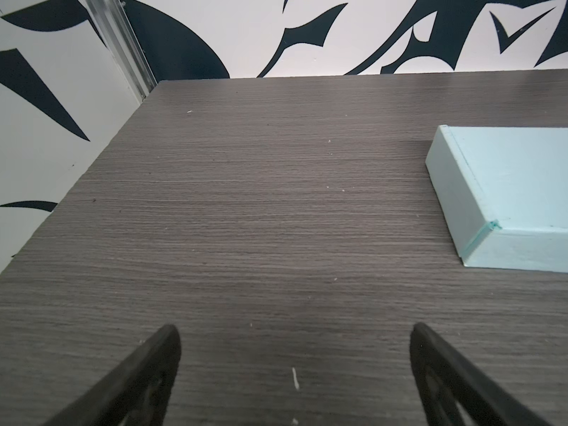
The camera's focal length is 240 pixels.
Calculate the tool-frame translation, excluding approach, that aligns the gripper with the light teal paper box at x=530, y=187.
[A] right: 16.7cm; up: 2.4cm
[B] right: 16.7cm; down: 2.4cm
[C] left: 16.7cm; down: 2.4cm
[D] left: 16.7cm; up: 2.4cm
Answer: A
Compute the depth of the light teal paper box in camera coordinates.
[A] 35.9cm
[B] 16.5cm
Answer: B
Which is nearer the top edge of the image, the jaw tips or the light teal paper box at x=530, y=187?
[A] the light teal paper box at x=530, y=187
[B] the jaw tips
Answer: A
